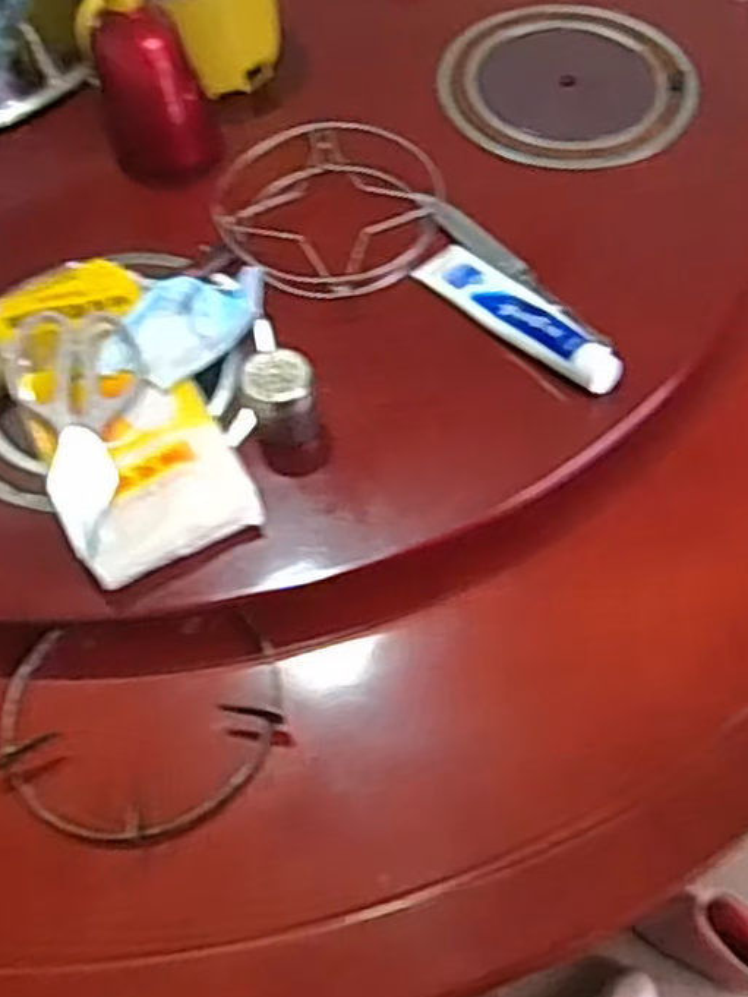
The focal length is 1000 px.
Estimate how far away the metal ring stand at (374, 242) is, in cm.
91.0
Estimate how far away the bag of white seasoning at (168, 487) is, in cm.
75.1
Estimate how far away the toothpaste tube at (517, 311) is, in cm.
85.0
